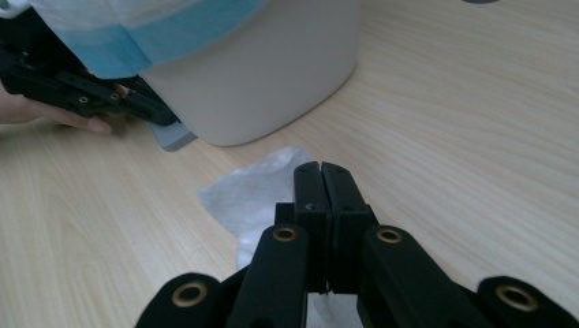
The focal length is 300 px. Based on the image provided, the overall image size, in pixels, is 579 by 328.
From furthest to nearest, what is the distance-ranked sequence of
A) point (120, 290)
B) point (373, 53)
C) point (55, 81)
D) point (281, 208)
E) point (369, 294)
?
1. point (373, 53)
2. point (55, 81)
3. point (120, 290)
4. point (281, 208)
5. point (369, 294)

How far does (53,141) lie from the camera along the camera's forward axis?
12.50 inches

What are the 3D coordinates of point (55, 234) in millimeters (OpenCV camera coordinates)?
(-200, 60, 251)

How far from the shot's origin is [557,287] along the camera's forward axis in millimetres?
161

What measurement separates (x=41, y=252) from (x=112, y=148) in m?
0.11

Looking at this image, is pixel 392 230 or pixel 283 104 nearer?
pixel 392 230

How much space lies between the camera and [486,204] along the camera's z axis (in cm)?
19.2

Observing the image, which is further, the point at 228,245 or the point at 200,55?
the point at 228,245

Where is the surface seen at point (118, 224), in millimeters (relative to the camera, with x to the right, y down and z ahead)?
(-141, 50, 244)

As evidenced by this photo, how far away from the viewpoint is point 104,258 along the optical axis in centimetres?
22.9

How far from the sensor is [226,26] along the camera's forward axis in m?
0.16

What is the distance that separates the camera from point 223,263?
0.21 metres

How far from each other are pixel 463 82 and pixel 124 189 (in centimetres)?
30.5

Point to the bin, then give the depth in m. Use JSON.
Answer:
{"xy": [273, 75], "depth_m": 0.213}

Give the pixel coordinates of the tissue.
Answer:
(249, 196)

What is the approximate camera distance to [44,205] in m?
0.27

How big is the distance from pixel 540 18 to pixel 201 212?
34.2 centimetres

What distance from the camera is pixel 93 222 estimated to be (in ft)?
0.82

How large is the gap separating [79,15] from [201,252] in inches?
6.23
